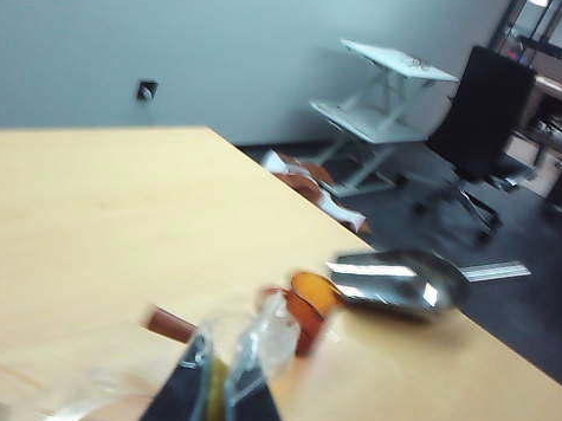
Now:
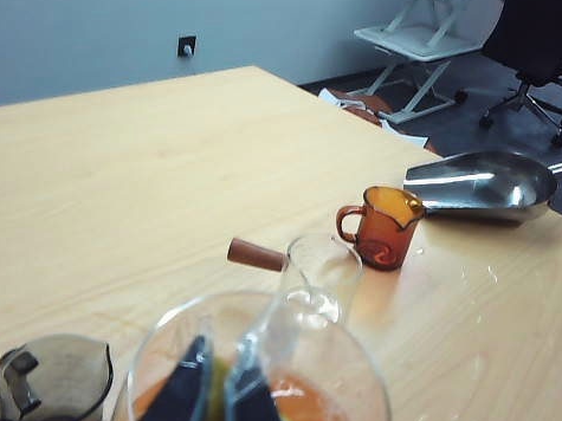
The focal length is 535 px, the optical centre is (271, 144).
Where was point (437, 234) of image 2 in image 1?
[353, 324]
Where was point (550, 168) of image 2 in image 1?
[467, 276]
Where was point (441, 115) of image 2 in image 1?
[381, 195]
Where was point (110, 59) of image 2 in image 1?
[66, 90]
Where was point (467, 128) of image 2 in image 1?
[403, 212]
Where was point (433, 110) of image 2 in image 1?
[374, 190]
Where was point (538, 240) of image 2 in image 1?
[445, 342]
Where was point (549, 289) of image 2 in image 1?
[448, 393]
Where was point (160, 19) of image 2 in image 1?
[124, 60]
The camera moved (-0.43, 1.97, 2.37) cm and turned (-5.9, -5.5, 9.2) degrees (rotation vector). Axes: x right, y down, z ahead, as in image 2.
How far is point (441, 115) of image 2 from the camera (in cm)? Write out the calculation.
In image 1: (381, 195)
Lens distortion: small
Without the rotation = (381, 195) rotated by (5.9, 5.5, -9.2) degrees = (438, 118)
Shift in x = 438 − 441 = -3 px, too small to triangulate
Depth by eye ≈ 296.5 cm
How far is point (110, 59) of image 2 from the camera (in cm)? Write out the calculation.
In image 1: (66, 90)
Lens distortion: small
Without the rotation = (66, 90) rotated by (5.9, 5.5, -9.2) degrees = (111, 65)
Shift in y = 65 − 59 = 6 px, too small to triangulate
Depth by eye ≈ 202.0 cm
